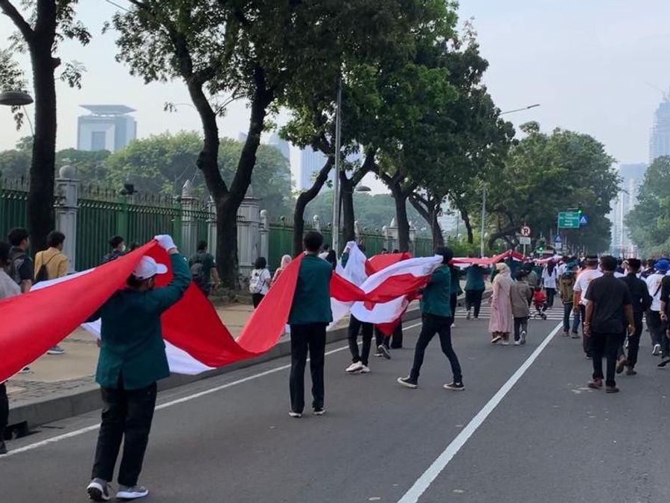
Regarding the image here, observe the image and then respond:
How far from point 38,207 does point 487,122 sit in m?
25.3

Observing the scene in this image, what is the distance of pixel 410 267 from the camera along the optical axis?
13.7 m

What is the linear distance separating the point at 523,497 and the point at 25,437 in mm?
4731

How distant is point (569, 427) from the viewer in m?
9.79

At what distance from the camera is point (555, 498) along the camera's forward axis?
6895 millimetres

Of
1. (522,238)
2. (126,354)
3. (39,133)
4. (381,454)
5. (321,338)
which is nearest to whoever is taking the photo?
(126,354)

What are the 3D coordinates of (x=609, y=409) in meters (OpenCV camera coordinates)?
(3.06, 1.76, 11.07)

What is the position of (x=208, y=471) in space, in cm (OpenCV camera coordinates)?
(-98, 170, 768)

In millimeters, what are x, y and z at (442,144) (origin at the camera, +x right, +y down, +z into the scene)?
(3853, -3813, 35531)

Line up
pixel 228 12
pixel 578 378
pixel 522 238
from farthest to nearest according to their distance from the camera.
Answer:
pixel 522 238 → pixel 228 12 → pixel 578 378

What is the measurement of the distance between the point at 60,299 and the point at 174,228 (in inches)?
828

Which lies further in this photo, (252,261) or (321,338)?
(252,261)

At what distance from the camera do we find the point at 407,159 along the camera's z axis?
35406mm

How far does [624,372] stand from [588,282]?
231 centimetres

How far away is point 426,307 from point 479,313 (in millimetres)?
16398

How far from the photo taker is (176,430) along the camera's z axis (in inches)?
374

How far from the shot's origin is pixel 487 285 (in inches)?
2227

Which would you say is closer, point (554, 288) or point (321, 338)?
point (321, 338)

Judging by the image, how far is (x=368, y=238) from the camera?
1796 inches

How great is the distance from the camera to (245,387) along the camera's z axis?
1273cm

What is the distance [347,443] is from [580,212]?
67.2 m

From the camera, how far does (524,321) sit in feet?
64.0

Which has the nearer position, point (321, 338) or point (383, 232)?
point (321, 338)
